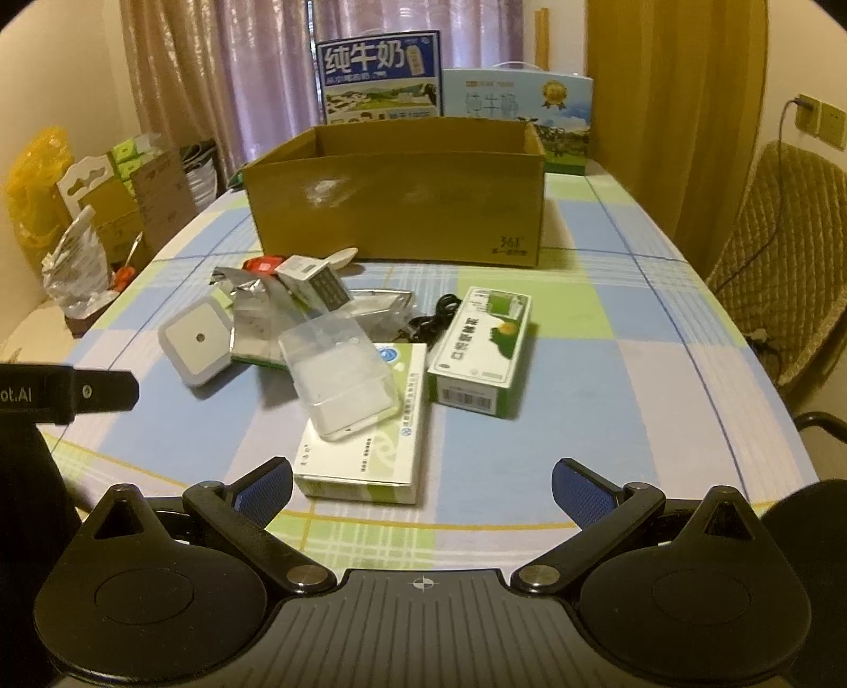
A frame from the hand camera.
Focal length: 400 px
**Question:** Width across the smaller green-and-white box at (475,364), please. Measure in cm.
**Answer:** ~5.7 cm

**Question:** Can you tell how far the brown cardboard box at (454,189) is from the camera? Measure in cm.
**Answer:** ~37.1 cm

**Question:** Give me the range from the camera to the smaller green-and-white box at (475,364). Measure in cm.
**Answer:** ~27.1 cm

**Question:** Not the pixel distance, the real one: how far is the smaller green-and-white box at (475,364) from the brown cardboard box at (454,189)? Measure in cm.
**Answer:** ~20.2 cm

